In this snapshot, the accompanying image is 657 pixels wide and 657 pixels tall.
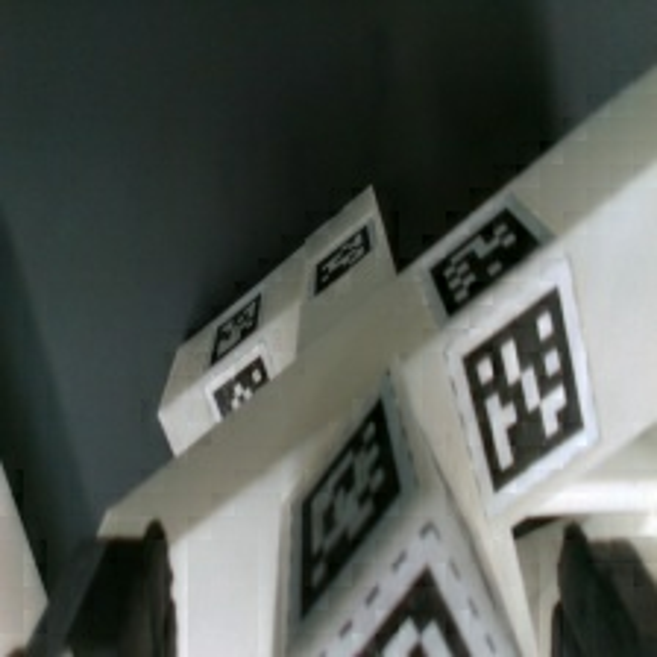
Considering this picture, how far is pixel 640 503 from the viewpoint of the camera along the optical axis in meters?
0.112

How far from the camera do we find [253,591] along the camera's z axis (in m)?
0.097

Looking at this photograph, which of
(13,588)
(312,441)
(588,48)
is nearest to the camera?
(312,441)

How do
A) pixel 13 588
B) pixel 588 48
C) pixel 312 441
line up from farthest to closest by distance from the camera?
pixel 13 588, pixel 588 48, pixel 312 441

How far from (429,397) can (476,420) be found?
0.39 inches

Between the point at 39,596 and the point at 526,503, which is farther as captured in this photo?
the point at 39,596

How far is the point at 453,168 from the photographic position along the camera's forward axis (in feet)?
0.604

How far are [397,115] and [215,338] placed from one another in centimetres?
8.6

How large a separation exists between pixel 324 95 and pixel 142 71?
0.069m

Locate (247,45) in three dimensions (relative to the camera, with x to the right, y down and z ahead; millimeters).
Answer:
(-32, -59, 174)

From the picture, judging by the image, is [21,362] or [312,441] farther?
[21,362]

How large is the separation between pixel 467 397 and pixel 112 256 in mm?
153

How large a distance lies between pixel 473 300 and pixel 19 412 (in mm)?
198

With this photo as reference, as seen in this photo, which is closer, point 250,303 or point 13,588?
point 250,303

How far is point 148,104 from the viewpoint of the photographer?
178 mm

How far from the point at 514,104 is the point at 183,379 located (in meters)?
0.139

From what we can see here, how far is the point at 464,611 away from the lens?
63 mm

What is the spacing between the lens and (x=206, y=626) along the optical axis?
0.324 feet

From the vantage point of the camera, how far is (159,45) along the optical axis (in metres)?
0.174

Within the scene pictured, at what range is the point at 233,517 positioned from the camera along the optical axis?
95mm

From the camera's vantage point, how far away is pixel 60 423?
0.202 meters

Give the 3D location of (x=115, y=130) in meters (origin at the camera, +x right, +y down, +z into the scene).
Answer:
(-0.084, -0.042, 0.179)

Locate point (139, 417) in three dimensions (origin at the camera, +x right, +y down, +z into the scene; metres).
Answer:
(-0.084, 0.023, 0.202)
